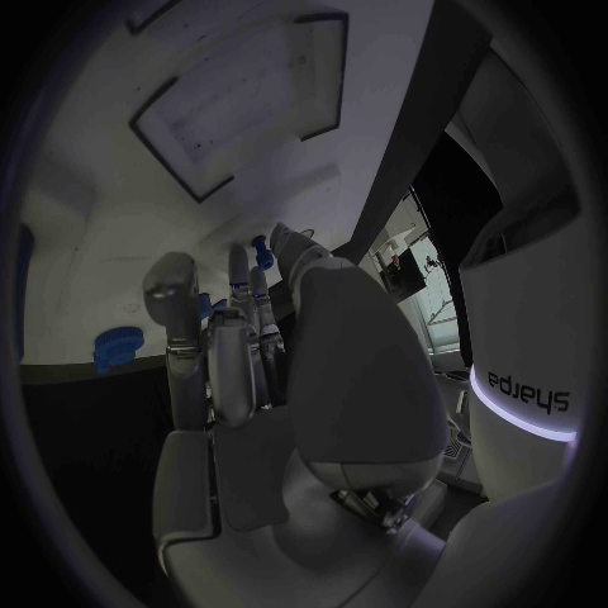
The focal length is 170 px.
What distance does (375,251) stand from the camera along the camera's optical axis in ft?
4.745

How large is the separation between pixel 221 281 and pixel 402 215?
1.726m

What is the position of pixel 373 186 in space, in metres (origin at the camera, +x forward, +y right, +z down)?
(0.148, 0.074, -0.094)

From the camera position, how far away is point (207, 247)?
10.8 cm

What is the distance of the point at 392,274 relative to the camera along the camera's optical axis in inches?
61.52

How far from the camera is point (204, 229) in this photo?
95 mm

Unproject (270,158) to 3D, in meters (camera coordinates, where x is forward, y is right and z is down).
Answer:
(0.076, -0.015, -0.060)

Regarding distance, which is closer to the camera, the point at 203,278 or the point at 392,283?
the point at 203,278

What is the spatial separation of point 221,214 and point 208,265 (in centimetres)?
4.5

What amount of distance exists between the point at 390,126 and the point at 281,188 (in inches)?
3.43

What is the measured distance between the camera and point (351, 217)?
187 mm

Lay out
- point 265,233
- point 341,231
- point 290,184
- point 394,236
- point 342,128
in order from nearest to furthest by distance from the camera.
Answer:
point 342,128 < point 290,184 < point 265,233 < point 341,231 < point 394,236

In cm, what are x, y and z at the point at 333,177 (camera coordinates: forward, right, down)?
(10.7, 2.4, -7.1)

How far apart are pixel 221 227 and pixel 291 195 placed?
0.164ft

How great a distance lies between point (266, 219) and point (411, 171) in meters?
0.177

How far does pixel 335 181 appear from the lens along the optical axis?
111mm

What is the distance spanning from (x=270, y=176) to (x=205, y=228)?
1.89 inches

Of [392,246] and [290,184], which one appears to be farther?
[392,246]

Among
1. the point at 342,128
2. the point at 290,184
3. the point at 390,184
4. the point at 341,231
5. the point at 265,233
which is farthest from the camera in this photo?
the point at 341,231

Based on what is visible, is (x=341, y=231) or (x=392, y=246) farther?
(x=392, y=246)

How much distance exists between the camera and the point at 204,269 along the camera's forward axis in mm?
126

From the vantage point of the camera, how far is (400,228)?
1.346 m

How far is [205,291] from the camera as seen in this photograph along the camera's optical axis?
0.155 meters
